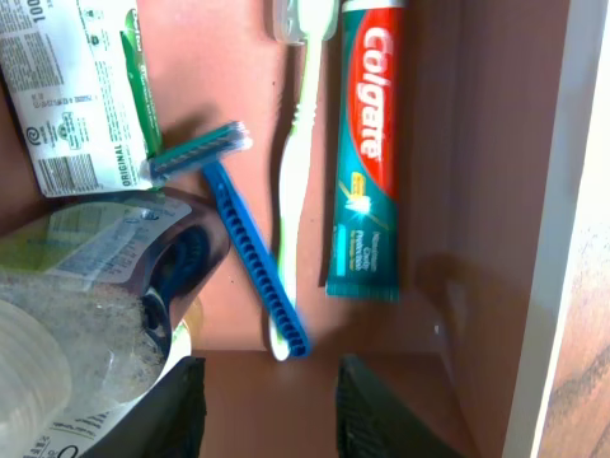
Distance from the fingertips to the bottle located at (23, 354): 5.4 centimetres.
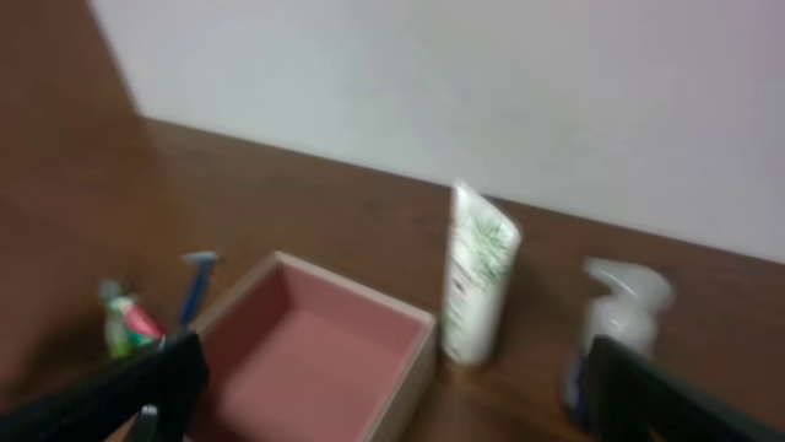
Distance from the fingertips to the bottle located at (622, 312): 27.1 centimetres.
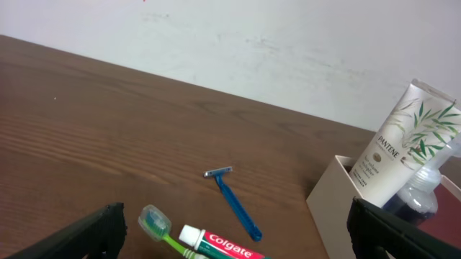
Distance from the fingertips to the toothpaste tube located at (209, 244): 17.1 centimetres.
